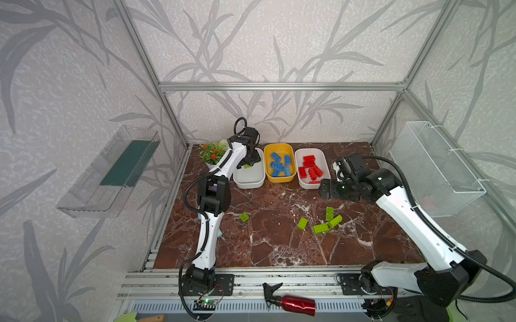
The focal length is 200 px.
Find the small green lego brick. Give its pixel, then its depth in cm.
(303, 222), 90.1 cm
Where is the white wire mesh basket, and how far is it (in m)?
(446, 187), 0.622 m
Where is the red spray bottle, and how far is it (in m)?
(286, 302), 0.680 m
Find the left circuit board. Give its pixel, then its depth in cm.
(208, 303), 71.3 cm
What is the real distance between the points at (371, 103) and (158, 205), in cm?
123.3
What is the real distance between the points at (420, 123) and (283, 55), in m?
0.647
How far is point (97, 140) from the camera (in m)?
0.652
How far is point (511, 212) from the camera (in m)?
0.551
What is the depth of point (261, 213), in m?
0.939
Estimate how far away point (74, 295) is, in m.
0.574
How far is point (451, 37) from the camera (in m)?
0.742
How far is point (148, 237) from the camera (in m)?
0.911
